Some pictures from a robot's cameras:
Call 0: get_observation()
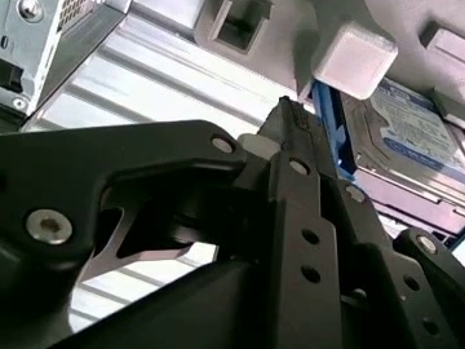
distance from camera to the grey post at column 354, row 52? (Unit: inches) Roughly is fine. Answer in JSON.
{"estimate_in": 8}
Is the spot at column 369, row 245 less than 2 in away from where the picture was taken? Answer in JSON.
{"estimate": false}
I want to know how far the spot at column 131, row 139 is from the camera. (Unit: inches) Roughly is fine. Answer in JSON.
{"estimate_in": 4}
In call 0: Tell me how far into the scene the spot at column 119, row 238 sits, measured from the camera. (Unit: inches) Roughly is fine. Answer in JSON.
{"estimate_in": 4}
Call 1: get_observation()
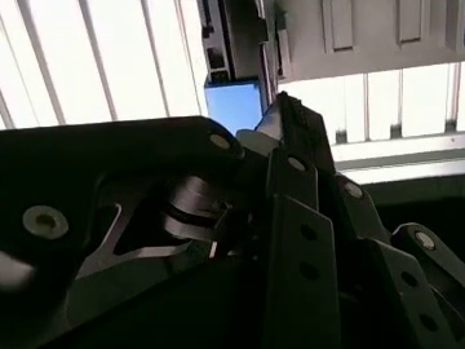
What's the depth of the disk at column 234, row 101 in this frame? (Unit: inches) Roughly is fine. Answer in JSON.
{"estimate_in": 8}
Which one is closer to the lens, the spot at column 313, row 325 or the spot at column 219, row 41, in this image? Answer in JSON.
{"estimate": "spot at column 313, row 325"}
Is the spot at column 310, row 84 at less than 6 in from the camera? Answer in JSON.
{"estimate": false}
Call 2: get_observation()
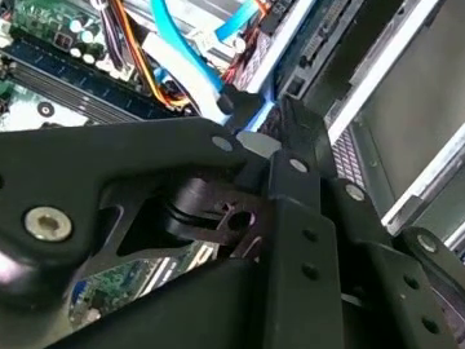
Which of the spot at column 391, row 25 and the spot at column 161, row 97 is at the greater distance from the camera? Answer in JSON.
{"estimate": "spot at column 161, row 97"}
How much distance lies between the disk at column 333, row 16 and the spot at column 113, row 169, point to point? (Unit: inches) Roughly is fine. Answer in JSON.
{"estimate_in": 5}
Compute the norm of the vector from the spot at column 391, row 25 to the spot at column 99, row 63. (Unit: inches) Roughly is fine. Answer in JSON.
{"estimate_in": 8}
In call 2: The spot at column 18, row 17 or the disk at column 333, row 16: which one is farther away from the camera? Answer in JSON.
{"estimate": "spot at column 18, row 17"}
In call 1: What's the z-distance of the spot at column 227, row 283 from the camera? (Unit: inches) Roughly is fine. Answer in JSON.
{"estimate_in": 3}
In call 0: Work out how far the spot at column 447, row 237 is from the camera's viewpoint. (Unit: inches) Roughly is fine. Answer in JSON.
{"estimate_in": 10}
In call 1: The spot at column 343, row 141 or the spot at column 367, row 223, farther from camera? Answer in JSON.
{"estimate": "spot at column 343, row 141"}
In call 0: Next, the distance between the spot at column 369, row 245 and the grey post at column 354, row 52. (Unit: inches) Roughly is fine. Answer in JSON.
{"estimate_in": 5}
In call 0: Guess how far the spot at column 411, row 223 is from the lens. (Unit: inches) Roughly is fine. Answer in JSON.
{"estimate_in": 10}
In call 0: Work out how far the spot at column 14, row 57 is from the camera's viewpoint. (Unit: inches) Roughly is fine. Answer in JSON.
{"estimate_in": 8}
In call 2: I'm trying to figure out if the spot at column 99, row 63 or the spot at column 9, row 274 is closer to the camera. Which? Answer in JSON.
{"estimate": "spot at column 9, row 274"}
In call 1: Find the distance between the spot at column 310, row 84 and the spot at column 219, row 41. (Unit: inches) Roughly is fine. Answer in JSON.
{"estimate_in": 7}
